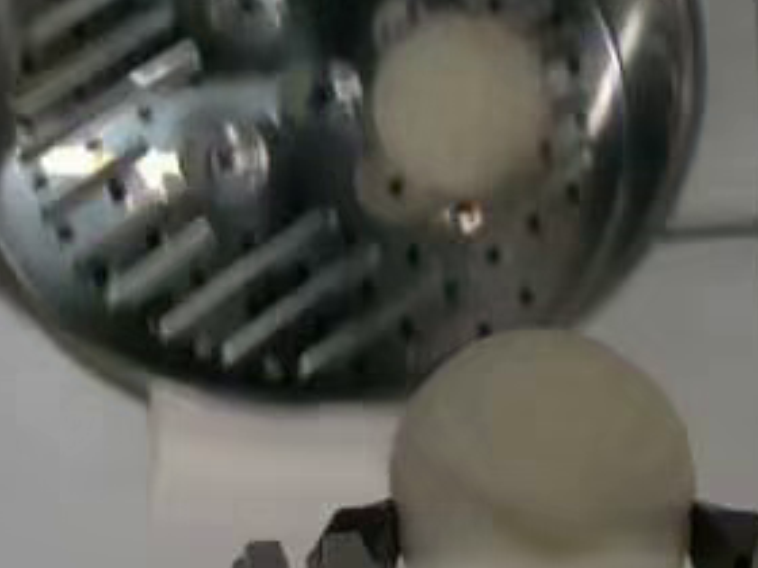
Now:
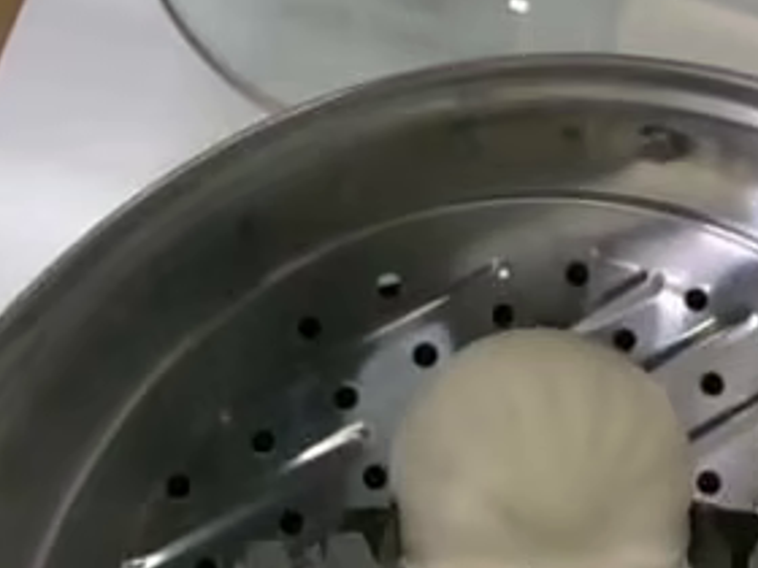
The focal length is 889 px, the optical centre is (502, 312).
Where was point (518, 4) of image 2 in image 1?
out of view
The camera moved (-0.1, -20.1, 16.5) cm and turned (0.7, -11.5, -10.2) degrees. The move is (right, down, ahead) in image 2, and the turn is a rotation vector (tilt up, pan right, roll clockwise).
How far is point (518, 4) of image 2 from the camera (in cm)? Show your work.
Same point in image 1: out of view, so can't triangulate
Depth ≈ 43.5 cm
